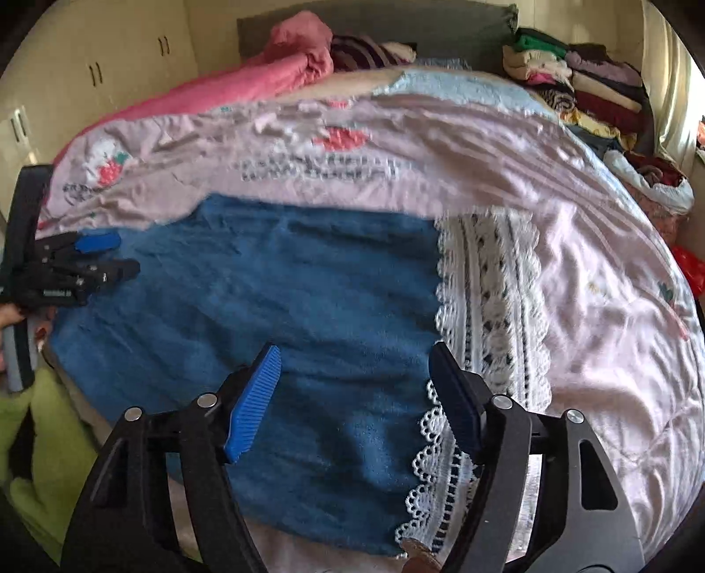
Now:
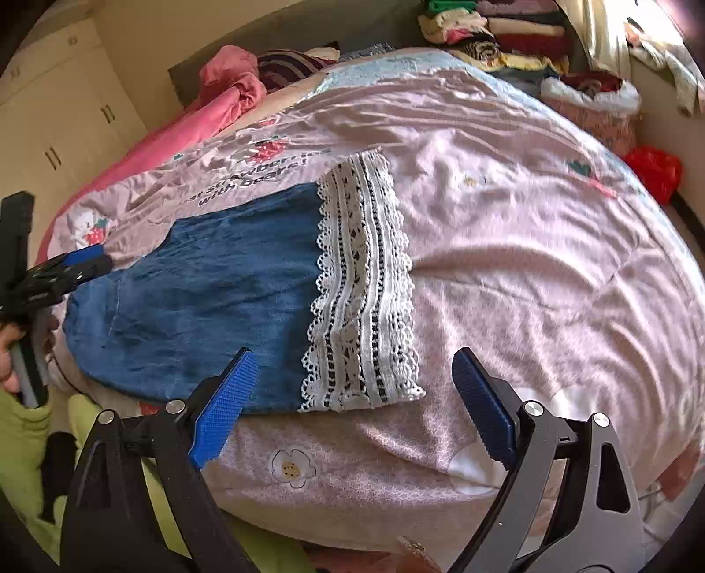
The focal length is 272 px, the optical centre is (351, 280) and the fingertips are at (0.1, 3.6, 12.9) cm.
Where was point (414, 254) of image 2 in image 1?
[551, 381]
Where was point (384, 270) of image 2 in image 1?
[529, 401]
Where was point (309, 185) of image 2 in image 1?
[425, 224]
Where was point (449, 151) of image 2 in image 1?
[572, 235]
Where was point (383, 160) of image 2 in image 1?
[533, 236]
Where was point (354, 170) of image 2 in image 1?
[499, 235]
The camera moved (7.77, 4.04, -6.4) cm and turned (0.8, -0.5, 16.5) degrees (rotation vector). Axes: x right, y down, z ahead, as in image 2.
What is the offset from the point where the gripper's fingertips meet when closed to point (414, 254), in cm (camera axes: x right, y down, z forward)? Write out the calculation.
In image 1: (551, 381)
Lens distortion: too large to triangulate
Depth by eye ~ 18.0 cm
Right of the camera = (x - centre x) * depth / focal length = (414 - 351) * 18.0 / 272 = 4.2 cm
Down from the camera = (y - centre y) * depth / focal length = (254 - 280) * 18.0 / 272 = -1.7 cm
From the fingertips = (right, down, depth) - fingertips = (4.2, -1.7, 18.0) - (0.1, 3.6, 12.9) = (4.1, -5.3, 5.1) cm
If I closed now, would that point be between the fingertips? no
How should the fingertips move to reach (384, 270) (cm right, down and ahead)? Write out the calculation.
In image 1: (529, 401)
Lens distortion: too large to triangulate
Depth by eye ~ 16.7 cm
Right of the camera = (x - centre x) * depth / focal length = (384 - 351) * 16.7 / 272 = 2.0 cm
Down from the camera = (y - centre y) * depth / focal length = (270 - 280) * 16.7 / 272 = -0.6 cm
From the fingertips = (right, down, depth) - fingertips = (2.0, -0.6, 16.7) - (0.1, 3.6, 12.9) = (1.9, -4.2, 3.8) cm
If I closed now, would that point be between the fingertips? no
